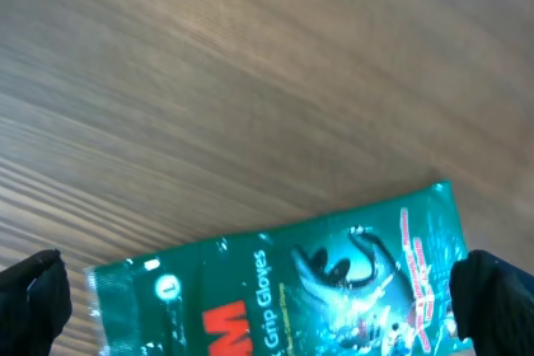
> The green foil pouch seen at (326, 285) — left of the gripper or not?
nope
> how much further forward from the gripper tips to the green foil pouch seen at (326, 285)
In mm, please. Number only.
147
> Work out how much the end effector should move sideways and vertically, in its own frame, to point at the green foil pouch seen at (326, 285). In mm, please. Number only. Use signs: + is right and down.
(44, 161)
